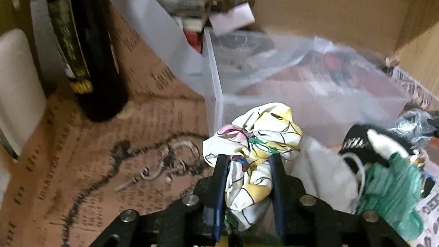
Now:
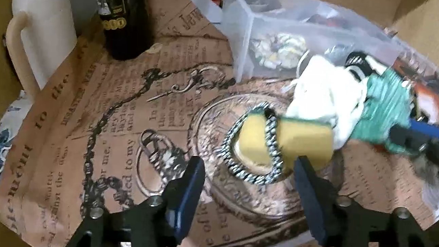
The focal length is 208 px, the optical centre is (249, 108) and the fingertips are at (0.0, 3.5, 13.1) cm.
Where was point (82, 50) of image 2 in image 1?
[54, 112]
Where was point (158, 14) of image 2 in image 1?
[128, 70]
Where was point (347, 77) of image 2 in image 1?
[341, 173]
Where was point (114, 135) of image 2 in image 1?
[86, 229]
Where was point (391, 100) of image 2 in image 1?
[395, 196]
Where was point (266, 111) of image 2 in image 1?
[230, 239]
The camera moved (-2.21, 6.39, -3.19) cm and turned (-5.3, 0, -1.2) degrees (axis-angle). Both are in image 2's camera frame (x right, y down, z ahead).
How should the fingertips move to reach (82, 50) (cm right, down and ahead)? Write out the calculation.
Same point in image 1: (54, 112)
Lens distortion: too large to triangulate
Depth ≈ 20.5 cm
Right of the camera ≈ -22.4 cm
Down from the camera ≈ -7.8 cm
Offset = (right, down, depth) - fingertips = (-22.4, -7.8, 20.5) - (0.0, 3.5, 13.1) = (-22.4, -11.3, 7.4) cm
Between the fingers? no
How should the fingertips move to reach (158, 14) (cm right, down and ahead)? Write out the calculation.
Same point in image 1: (128, 70)
Lens distortion: too large to triangulate
Depth ≈ 26.3 cm
Right of the camera ≈ -13.4 cm
Down from the camera ≈ -13.8 cm
Offset = (right, down, depth) - fingertips = (-13.4, -13.8, 26.3) - (0.0, 3.5, 13.1) = (-13.4, -17.3, 13.2) cm
Between the fingers? no
